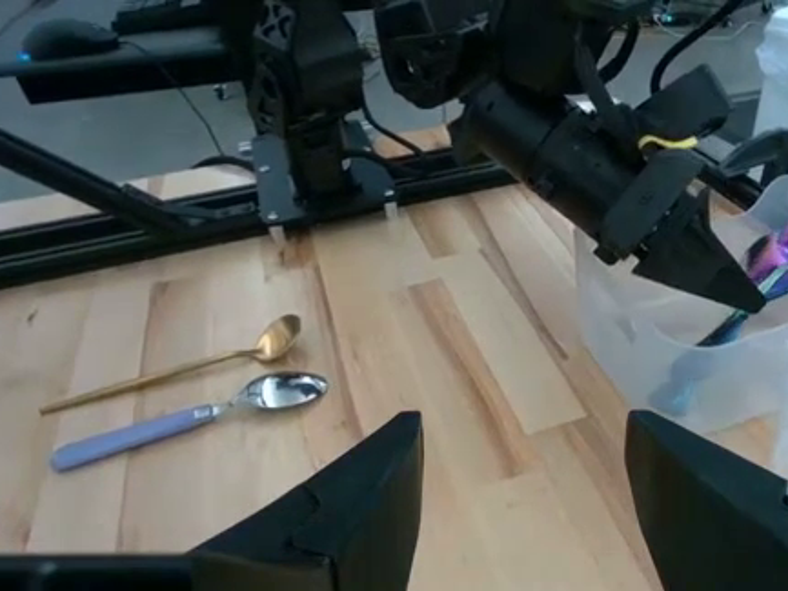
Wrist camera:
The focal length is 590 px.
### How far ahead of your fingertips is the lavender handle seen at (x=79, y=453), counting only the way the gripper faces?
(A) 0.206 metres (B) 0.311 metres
A

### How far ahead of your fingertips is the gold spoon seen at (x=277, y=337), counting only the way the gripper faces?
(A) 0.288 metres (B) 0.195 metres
A

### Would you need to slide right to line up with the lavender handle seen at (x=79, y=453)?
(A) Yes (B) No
B

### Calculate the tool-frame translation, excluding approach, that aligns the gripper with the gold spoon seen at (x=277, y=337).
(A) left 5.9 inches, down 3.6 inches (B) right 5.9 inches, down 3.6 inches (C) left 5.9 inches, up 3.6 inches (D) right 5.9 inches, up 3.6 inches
A

